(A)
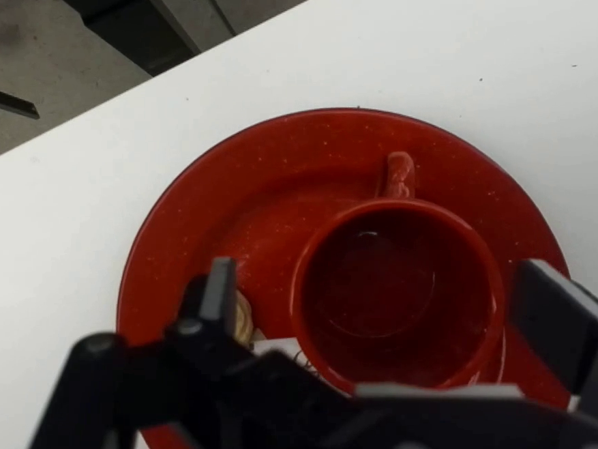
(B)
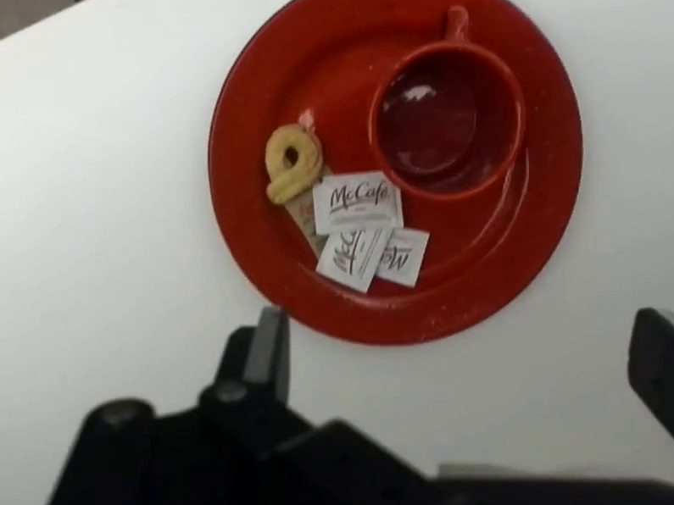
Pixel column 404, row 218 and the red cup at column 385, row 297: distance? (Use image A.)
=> 6.1 centimetres
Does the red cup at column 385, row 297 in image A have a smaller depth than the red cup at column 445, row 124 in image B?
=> yes
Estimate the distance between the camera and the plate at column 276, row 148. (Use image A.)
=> 28.9 centimetres
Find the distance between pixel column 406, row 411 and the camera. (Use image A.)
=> 9.2 centimetres
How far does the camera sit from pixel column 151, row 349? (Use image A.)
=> 11.3 centimetres
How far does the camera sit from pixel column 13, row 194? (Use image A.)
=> 31.8 centimetres
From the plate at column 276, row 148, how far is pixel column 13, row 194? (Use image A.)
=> 17.7 centimetres
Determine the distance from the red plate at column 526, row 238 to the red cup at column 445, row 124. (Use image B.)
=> 10.5 centimetres
